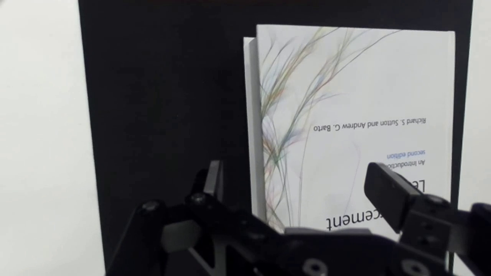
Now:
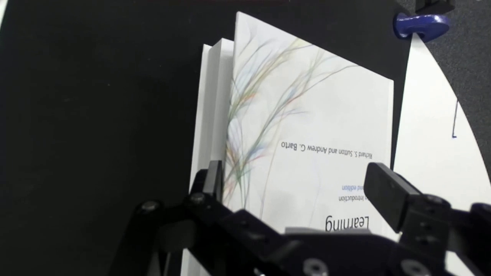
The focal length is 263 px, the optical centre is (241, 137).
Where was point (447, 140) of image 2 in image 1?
out of view
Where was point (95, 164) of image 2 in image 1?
[185, 182]
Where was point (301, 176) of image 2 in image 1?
[364, 157]
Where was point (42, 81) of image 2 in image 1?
[128, 129]
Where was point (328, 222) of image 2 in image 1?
hidden
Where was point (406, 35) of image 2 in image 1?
out of view
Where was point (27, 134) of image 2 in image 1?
[131, 173]
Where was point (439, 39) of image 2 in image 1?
out of view
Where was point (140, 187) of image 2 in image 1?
[223, 192]
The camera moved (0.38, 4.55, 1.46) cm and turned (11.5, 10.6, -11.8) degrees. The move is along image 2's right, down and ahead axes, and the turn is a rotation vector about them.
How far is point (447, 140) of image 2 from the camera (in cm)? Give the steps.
Same point in image 1: out of view, so can't triangulate
Depth ≈ 36.7 cm
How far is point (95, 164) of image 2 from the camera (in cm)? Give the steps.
Same point in image 1: (185, 182)
Lens distortion: small
With the camera's turn undone = (185, 182) rotated by (-11.5, -10.6, 11.8) degrees = (112, 224)
Shift in y = 224 - 164 = 60 px
Pixels from centre = 224 - 137 = 87 px
Depth = (focal length × move down - pixels from centre × move ahead) / shift = (263 × 4.55 - 87 × 1.46) / 60 = (1196.65 - 127.02) / 60 = 1069.63 / 60 = 17.8 cm
